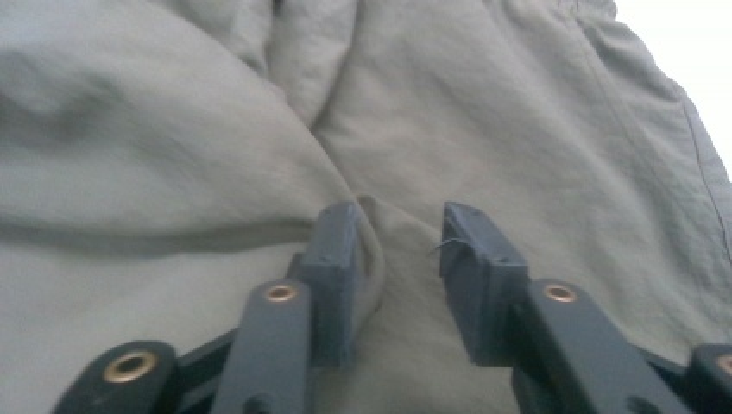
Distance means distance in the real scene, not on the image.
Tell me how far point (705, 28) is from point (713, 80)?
2.06 inches

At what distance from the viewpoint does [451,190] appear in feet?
0.632

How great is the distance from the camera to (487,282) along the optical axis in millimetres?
76

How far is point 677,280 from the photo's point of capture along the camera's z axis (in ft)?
0.592

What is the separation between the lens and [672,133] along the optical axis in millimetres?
219

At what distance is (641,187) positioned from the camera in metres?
0.203

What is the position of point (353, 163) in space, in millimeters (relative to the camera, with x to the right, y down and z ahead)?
(-6, -23, 195)

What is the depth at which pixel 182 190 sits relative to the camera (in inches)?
5.22

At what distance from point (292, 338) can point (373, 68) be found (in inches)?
7.52

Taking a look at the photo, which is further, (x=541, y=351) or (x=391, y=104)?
(x=391, y=104)

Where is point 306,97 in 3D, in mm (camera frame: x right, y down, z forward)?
(-31, -57, 194)

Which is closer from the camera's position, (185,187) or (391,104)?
(185,187)

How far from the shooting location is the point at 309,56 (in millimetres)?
203

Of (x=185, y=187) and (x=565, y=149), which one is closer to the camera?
(x=185, y=187)

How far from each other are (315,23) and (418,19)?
2.47 inches

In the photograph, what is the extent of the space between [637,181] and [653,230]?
29mm

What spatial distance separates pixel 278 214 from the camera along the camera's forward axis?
139mm

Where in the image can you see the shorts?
[380, 250]
